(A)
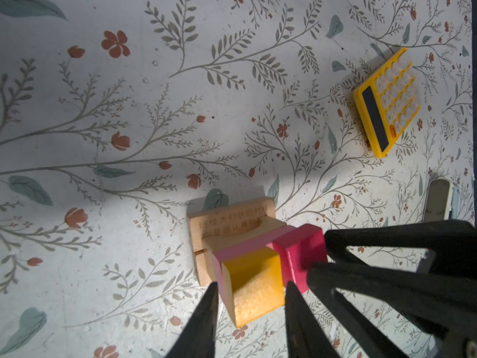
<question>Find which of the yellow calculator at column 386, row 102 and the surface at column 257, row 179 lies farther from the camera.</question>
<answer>The farther one is the yellow calculator at column 386, row 102.</answer>
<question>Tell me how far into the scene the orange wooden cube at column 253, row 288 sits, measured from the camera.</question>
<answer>About 4.1 inches.</answer>
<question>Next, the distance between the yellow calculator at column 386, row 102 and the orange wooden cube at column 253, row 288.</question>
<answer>Approximately 10.1 inches.</answer>
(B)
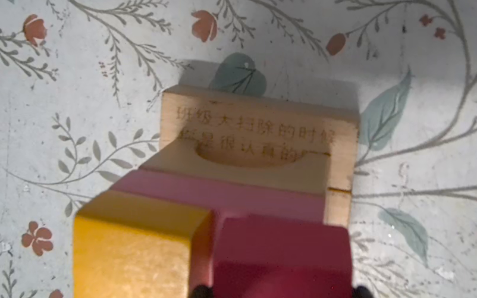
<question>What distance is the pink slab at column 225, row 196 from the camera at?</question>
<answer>I'd estimate 4.5 inches.</answer>
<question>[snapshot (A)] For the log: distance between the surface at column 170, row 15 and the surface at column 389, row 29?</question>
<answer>11.2 inches or so.</answer>
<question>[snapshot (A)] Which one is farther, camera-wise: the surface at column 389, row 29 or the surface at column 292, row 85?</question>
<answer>I'd go with the surface at column 389, row 29.</answer>
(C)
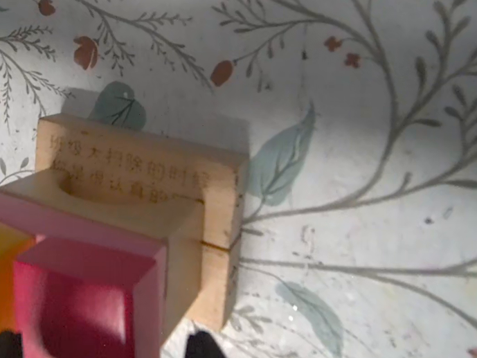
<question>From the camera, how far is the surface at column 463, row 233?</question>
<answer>It's 5.8 inches away.</answer>
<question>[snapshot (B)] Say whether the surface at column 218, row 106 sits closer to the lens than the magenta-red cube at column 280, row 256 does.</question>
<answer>No.</answer>
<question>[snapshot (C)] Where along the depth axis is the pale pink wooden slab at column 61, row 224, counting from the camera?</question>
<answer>It's 4.6 inches away.</answer>
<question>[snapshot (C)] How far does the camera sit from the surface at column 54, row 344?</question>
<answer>The camera is 3.9 inches from the surface at column 54, row 344.</answer>
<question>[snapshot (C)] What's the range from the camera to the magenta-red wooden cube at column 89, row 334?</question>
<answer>Roughly 3.8 inches.</answer>
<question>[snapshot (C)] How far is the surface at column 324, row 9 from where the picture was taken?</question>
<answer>Around 5.5 inches.</answer>
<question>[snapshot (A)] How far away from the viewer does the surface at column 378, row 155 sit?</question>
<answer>I'd say 9.2 inches.</answer>
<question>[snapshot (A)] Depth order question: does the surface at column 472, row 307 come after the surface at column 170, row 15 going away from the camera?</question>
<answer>No.</answer>
